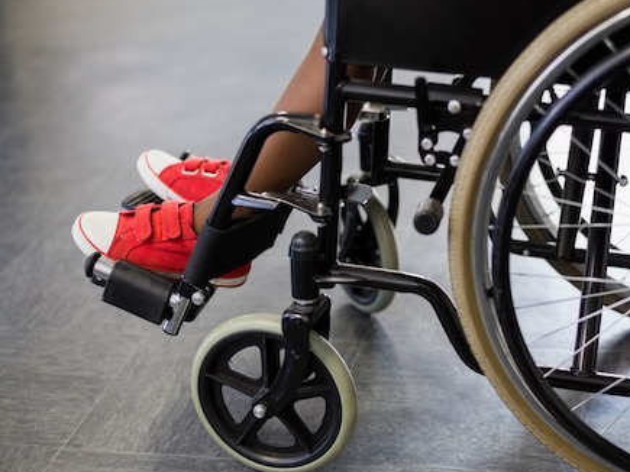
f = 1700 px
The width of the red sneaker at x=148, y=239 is 7 centimeters.
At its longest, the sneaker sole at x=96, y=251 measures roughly 21 centimeters.
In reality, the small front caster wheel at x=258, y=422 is 20 centimeters wide.
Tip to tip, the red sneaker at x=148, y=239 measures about 21 centimeters.
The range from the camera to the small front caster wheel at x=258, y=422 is 195 centimeters.
